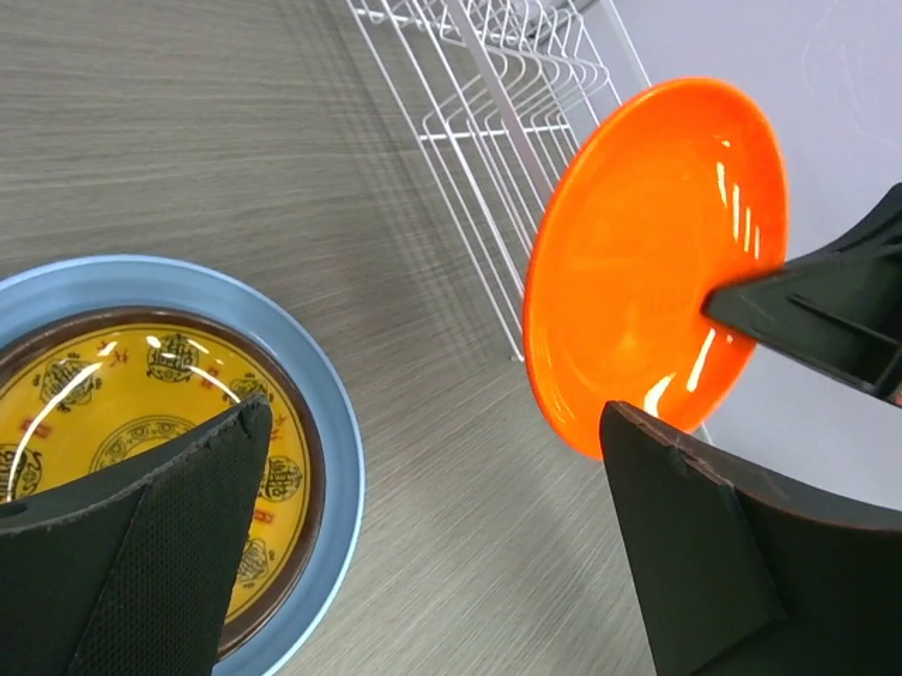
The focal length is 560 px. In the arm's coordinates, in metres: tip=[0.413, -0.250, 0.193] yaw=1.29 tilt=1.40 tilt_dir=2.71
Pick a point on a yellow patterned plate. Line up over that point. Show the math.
Yellow patterned plate: pixel (102, 386)
Where the gripper would land: (205, 503)
Offset right in the image ≈ -0.058 m
Offset up in the image ≈ 0.039 m
Image right, in the arm's axes = (cos(yaw), sin(yaw)) = (cos(1.29), sin(1.29)) = (0.277, 0.961)
Image up, in the arm's axes = (-sin(yaw), cos(yaw)) = (-0.961, 0.277)
Move = offset right · image right + offset up · image up = -0.058 · (0.277, 0.961) + 0.039 · (-0.961, 0.277) = (-0.054, -0.045) m
Goal = tip + move = (0.413, -0.250) + (-0.054, -0.045) = (0.359, -0.295) m
Distance to move = √((-0.054)² + (-0.045)²) = 0.070 m
Lined up before moving (within 0.02 m)? 0.070 ≥ 0.02, so no
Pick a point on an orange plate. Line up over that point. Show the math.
Orange plate: pixel (665, 211)
Where the gripper would land: (205, 503)
Offset right in the image ≈ 0.095 m
Offset up in the image ≈ 0.099 m
Image right, in the arm's axes = (cos(yaw), sin(yaw)) = (cos(1.29), sin(1.29)) = (0.277, 0.961)
Image up, in the arm's axes = (-sin(yaw), cos(yaw)) = (-0.961, 0.277)
Move = offset right · image right + offset up · image up = 0.095 · (0.277, 0.961) + 0.099 · (-0.961, 0.277) = (-0.069, 0.119) m
Goal = tip + move = (0.413, -0.250) + (-0.069, 0.119) = (0.344, -0.131) m
Distance to move = √((-0.069)² + 0.119²) = 0.138 m
Lined up before moving (within 0.02 m)? 0.138 ≥ 0.02, so no
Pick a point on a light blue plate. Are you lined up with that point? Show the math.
Light blue plate: pixel (38, 296)
Where the gripper would land: (205, 503)
Offset right in the image ≈ -0.091 m
Offset up in the image ≈ 0.069 m
Image right, in the arm's axes = (cos(yaw), sin(yaw)) = (cos(1.29), sin(1.29)) = (0.277, 0.961)
Image up, in the arm's axes = (-sin(yaw), cos(yaw)) = (-0.961, 0.277)
Move = offset right · image right + offset up · image up = -0.091 · (0.277, 0.961) + 0.069 · (-0.961, 0.277) = (-0.092, -0.068) m
Goal = tip + move = (0.413, -0.250) + (-0.092, -0.068) = (0.321, -0.318) m
Distance to move = √((-0.092)² + (-0.068)²) = 0.114 m
Lined up (within 0.02 m)? 0.114 ≥ 0.02, so no
